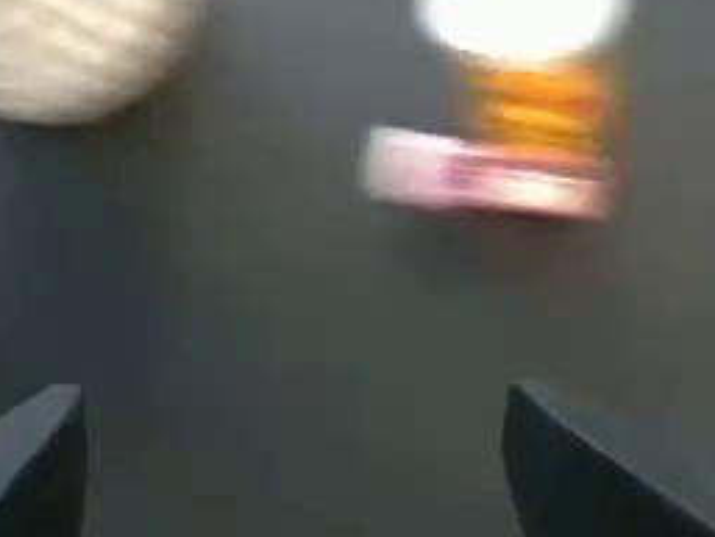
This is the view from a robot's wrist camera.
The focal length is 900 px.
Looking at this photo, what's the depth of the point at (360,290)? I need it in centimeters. 34.1 centimetres
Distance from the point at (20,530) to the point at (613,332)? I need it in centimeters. 25.6 centimetres
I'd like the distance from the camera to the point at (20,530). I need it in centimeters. 7.7 centimetres
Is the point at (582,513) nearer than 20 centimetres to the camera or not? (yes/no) Yes
